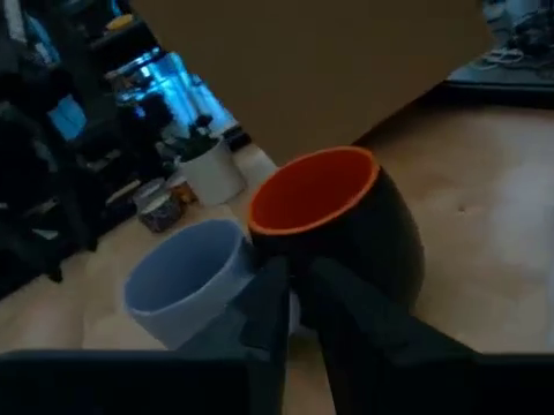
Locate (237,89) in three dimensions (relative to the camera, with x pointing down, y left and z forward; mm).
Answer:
(-130, 44, 413)

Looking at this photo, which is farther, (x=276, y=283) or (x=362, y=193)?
(x=362, y=193)

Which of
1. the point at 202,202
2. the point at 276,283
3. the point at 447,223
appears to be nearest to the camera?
the point at 276,283

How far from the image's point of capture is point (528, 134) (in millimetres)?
384

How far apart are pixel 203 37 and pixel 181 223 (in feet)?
0.840

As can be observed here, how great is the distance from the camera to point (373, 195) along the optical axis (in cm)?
19.6

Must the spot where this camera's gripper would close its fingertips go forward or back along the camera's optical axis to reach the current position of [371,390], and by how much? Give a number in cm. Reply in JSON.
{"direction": "back", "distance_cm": 4.5}

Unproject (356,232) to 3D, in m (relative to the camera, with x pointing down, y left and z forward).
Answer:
(0.013, -0.040, 0.193)

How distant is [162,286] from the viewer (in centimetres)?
26.8

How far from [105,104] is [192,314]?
1.567ft

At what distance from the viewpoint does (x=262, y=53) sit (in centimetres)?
39.6

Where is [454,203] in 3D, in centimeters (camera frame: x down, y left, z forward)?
(-0.4, -16.1, 34.7)

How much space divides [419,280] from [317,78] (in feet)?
0.862

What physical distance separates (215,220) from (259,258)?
0.052m

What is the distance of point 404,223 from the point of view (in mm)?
214

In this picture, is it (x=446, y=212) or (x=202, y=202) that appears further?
(x=202, y=202)

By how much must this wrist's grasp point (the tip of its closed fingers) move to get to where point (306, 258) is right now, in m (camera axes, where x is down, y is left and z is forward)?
(0.008, -0.008, 0.088)

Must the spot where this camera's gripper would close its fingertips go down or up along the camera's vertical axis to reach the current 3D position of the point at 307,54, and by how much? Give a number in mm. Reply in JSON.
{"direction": "up", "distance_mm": 181}

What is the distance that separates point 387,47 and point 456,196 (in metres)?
0.170

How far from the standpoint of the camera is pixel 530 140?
37.5cm

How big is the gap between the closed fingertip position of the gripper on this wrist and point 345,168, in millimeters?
154

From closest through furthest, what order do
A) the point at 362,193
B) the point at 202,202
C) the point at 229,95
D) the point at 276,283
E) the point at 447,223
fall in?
the point at 276,283 < the point at 362,193 < the point at 447,223 < the point at 229,95 < the point at 202,202

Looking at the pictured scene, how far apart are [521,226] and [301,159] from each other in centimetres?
17.8

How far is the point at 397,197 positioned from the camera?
0.215m

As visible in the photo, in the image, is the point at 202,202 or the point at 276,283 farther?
the point at 202,202

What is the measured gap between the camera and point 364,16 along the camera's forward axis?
0.382 metres

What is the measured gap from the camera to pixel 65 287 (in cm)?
52.5
